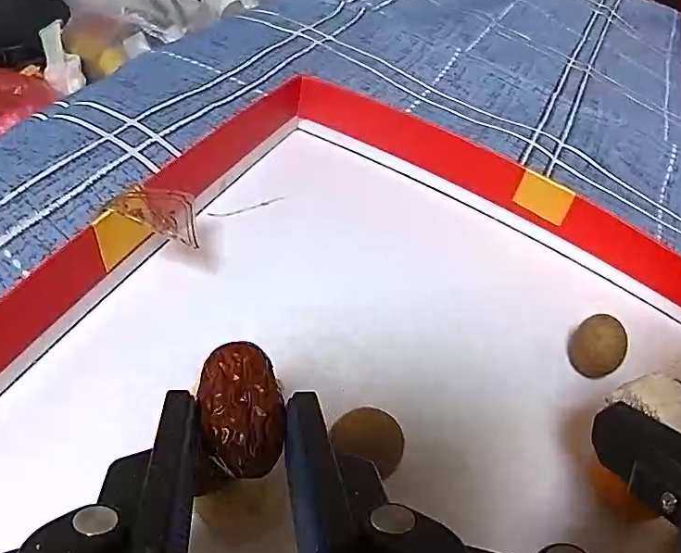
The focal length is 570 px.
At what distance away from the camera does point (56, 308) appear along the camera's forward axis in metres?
0.160

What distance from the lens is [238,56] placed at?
30.4cm

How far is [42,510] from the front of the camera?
12.9cm

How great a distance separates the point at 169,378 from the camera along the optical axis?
16.7cm

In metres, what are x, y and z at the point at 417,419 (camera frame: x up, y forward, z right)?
(-0.045, 0.176, 0.025)

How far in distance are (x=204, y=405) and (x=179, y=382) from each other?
5.4 cm

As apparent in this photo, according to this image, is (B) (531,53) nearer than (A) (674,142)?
No

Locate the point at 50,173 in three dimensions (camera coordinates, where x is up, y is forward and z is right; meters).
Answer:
(0.042, 0.205, -0.115)

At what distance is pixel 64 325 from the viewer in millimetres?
166

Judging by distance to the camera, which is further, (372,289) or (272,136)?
(272,136)

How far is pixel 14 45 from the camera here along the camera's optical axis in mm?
748

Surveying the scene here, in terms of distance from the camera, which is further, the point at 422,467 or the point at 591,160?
the point at 591,160

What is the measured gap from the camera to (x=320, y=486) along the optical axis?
89mm

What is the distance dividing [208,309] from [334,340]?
1.72 inches

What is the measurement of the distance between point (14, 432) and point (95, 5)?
76.6 cm

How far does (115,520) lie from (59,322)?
0.108 meters

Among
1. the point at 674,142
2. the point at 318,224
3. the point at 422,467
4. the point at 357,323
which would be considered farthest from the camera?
the point at 674,142

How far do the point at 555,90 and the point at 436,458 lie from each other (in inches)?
11.21

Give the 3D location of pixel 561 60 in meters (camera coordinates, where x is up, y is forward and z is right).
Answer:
(0.160, 0.393, 0.176)

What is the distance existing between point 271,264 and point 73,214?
0.078 meters

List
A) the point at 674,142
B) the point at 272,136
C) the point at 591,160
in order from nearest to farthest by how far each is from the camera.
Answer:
the point at 272,136 < the point at 591,160 < the point at 674,142

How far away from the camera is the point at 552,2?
0.480m

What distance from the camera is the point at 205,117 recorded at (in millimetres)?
255
